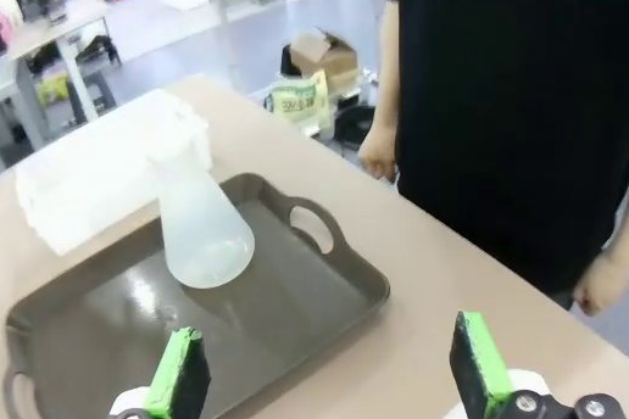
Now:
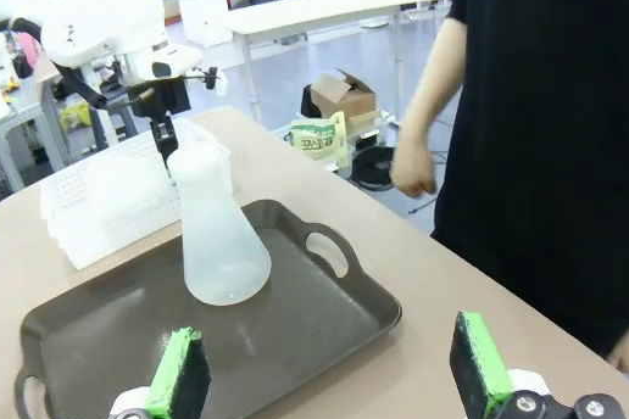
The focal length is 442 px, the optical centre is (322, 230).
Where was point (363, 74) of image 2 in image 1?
[344, 33]
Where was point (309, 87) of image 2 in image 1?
[288, 46]
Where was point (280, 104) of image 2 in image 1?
[260, 64]
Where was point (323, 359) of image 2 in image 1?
[312, 341]
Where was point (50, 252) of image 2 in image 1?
[30, 240]
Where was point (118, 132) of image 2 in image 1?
[97, 103]
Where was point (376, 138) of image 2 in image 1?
[358, 97]
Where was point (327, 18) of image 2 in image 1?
out of view
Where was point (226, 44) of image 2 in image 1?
[203, 6]
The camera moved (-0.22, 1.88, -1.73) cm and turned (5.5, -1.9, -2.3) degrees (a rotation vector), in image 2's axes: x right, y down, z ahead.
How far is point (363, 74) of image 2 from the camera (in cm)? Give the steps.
Same point in image 1: (344, 33)
Lens distortion: too large to triangulate
Estimated depth ≈ 363.7 cm
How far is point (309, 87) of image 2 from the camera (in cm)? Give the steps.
Same point in image 1: (288, 46)
Lens distortion: too large to triangulate
Estimated depth ≈ 241.1 cm
